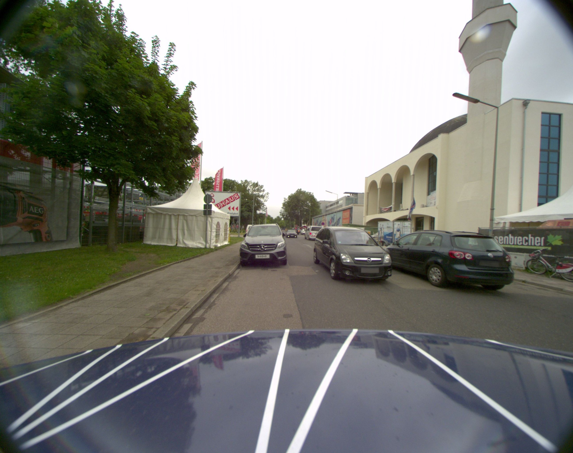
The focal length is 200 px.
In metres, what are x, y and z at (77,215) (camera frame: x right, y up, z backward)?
(-9.47, 0.60, -9.08)

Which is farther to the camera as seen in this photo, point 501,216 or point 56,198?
point 501,216

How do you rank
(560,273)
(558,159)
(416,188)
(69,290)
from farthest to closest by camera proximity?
(416,188), (558,159), (560,273), (69,290)

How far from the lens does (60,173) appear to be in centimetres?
827

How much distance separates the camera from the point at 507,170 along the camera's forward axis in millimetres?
15106

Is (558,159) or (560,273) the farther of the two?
(558,159)

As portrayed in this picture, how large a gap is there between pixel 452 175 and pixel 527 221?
942 centimetres

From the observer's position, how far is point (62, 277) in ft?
17.2

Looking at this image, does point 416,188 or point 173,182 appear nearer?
point 173,182

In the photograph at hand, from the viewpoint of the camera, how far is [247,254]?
304 inches

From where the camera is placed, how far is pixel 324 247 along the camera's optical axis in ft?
23.3

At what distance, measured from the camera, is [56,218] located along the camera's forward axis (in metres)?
8.21

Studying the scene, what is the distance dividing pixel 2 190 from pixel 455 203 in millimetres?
28579

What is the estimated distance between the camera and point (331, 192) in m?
37.8

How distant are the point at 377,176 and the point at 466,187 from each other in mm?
16857

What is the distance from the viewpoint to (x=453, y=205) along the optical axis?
64.6 ft

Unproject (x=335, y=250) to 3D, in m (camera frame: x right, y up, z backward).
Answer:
(1.50, -0.70, -6.36)

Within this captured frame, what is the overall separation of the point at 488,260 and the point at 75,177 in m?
14.9

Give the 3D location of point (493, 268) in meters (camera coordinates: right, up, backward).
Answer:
(4.71, -0.91, -4.61)

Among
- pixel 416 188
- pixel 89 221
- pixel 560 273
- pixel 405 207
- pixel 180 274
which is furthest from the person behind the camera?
pixel 405 207

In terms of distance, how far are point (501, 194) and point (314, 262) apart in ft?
55.9

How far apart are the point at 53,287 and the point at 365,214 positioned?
1531 inches

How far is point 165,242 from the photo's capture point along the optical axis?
12.2 meters
